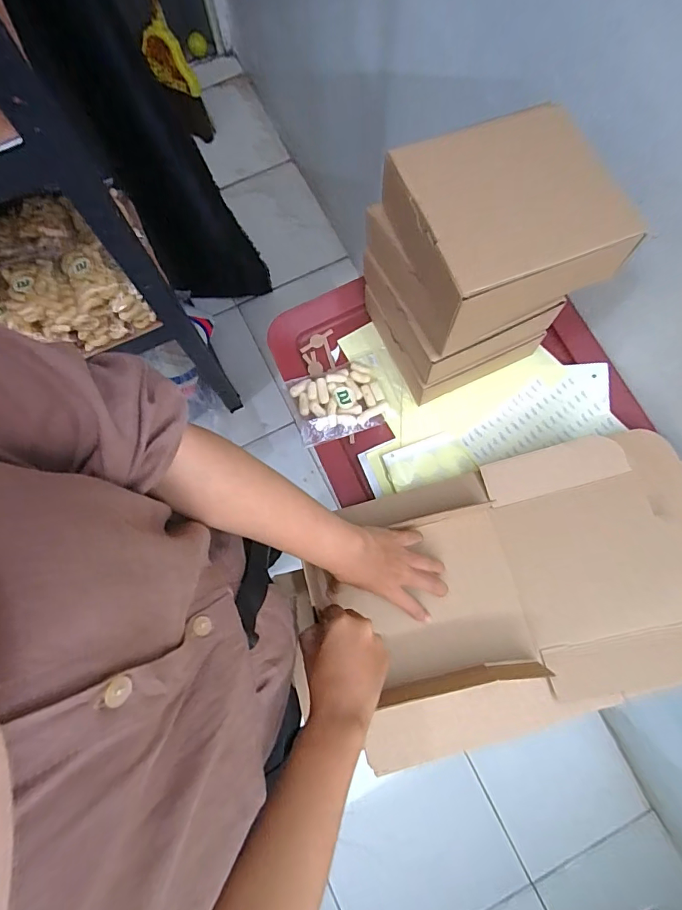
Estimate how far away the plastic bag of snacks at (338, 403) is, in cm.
55.6
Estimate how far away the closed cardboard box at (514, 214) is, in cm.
41.0
